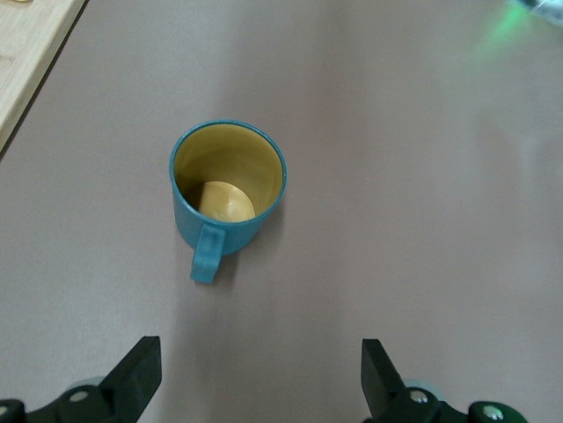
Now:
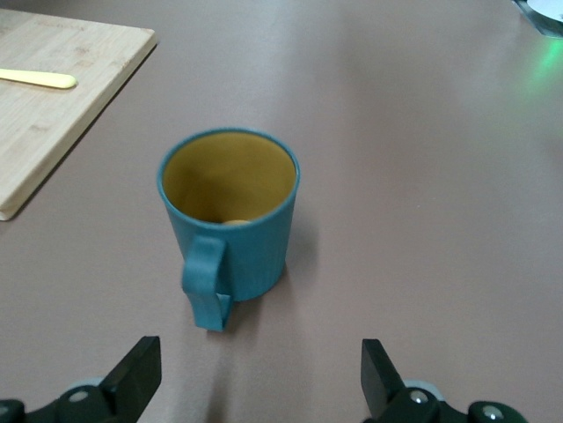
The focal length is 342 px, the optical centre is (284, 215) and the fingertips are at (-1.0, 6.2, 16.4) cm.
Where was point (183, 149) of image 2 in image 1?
[190, 136]
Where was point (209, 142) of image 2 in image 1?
[211, 130]
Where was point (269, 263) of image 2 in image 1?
[252, 234]
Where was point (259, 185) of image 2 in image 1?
[246, 165]
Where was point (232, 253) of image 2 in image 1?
[228, 235]
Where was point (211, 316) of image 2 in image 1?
[206, 277]
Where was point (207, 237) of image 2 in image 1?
[212, 227]
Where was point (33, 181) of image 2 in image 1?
[10, 123]
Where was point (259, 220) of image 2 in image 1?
[255, 219]
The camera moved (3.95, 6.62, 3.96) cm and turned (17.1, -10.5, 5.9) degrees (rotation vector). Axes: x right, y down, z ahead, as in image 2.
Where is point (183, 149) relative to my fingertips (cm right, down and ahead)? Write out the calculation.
Match in image 1: (190, 136)
Lens distortion: small
Without the rotation = (190, 136) rotated by (-17.1, 10.5, -5.9) degrees = (254, 247)
Parallax in y = 247 - 149 = 98 px
Pixels from centre = 247 - 215 = 32 px
Depth = (focal length * move down - pixels from centre * move ahead) / parallax = (342 * 6.62 - 32 * 3.96) / 98 = (2264.04 - 126.72) / 98 = 2137.32 / 98 = 21.8 cm
Right of the camera = (x - centre x) * depth / focal length = (183 - 284) * 21.8 / 342 = -6.4 cm
Down from the camera = (y - centre y) * depth / focal length = (149 - 215) * 21.8 / 342 = -4.2 cm
From the fingertips = (right, down, depth) - fingertips = (-6.4, -4.2, 21.8) - (-1.0, 6.2, 16.4) = (-5.4, -10.4, 5.4) cm
Between the fingers? no
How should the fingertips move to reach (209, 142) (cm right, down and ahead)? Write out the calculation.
Match in image 1: (211, 130)
Lens distortion: small
Without the rotation = (211, 130) rotated by (-17.1, 10.5, -5.9) degrees = (273, 239)
Parallax in y = 239 - 142 = 97 px
Pixels from centre = 239 - 215 = 24 px
Depth = (focal length * move down - pixels from centre * move ahead) / parallax = (342 * 6.62 - 24 * 3.96) / 97 = (2264.04 - 95.04) / 97 = 2169 / 97 = 22.4 cm
Right of the camera = (x - centre x) * depth / focal length = (209 - 284) * 22.4 / 342 = -4.9 cm
Down from the camera = (y - centre y) * depth / focal length = (142 - 215) * 22.4 / 342 = -4.8 cm
From the fingertips = (right, down, depth) - fingertips = (-4.9, -4.8, 22.4) - (-1.0, 6.2, 16.4) = (-3.9, -11.0, 6.0) cm
Between the fingers? no
